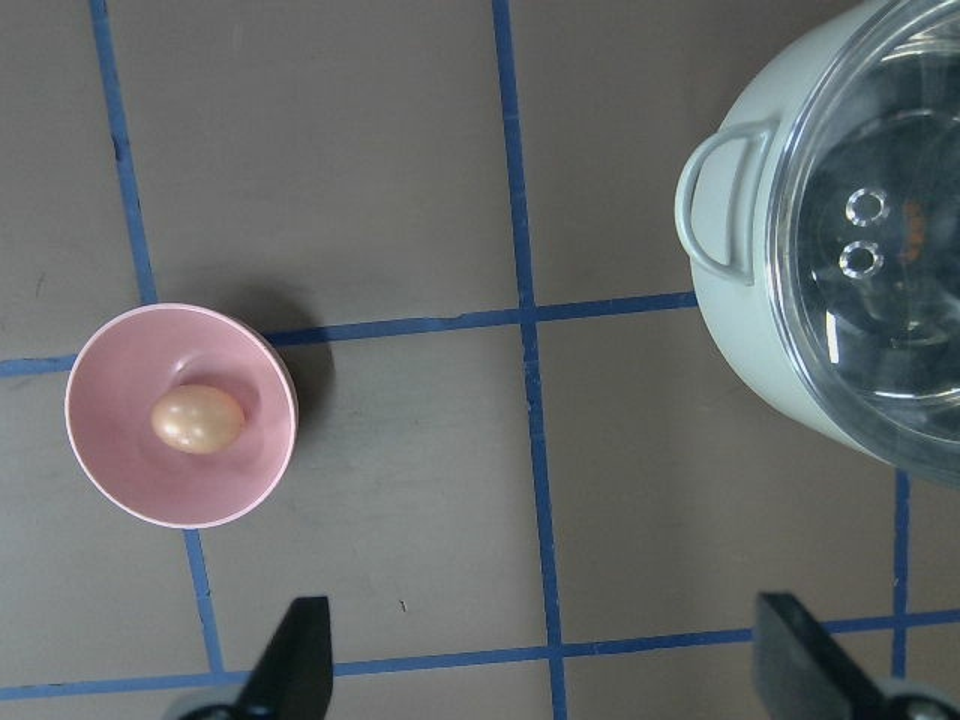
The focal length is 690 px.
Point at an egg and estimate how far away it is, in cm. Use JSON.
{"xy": [195, 419], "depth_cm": 42.4}
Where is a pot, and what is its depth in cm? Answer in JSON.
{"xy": [791, 233], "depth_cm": 30.9}
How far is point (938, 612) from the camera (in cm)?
47.6
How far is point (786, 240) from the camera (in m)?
0.310
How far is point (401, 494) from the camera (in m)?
0.467
